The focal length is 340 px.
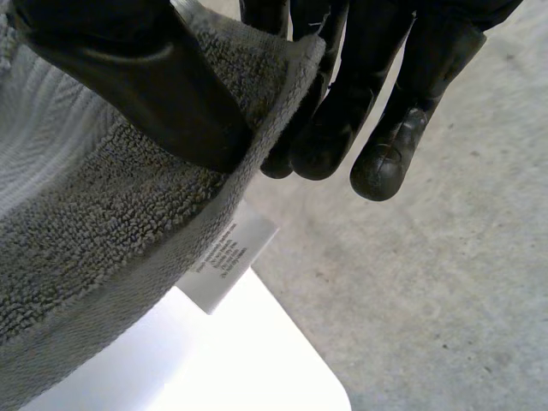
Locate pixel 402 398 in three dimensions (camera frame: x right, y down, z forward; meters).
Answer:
(0.248, 0.372, 0.634)

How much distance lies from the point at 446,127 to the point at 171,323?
1.673 ft

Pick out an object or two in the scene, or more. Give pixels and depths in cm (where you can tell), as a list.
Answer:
- grey floor (445, 283): 57.7 cm
- white label (227, 261)

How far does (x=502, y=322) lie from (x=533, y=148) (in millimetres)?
287

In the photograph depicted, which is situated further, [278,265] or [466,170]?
[278,265]

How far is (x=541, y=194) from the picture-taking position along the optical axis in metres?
0.513

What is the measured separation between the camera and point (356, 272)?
626mm

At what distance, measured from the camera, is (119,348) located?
1.207 ft

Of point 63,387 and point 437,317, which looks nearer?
point 63,387

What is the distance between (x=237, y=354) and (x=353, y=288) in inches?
9.97

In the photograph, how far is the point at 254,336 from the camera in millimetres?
557

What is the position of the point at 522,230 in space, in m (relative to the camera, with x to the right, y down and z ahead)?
(0.398, 0.044, 0.528)

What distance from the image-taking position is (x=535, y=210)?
518 mm

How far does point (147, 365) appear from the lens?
1.240 ft

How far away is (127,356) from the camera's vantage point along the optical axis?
36.7 centimetres

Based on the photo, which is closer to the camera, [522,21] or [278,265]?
[522,21]

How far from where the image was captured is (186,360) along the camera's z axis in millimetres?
421

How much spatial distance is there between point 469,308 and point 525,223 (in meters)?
0.166
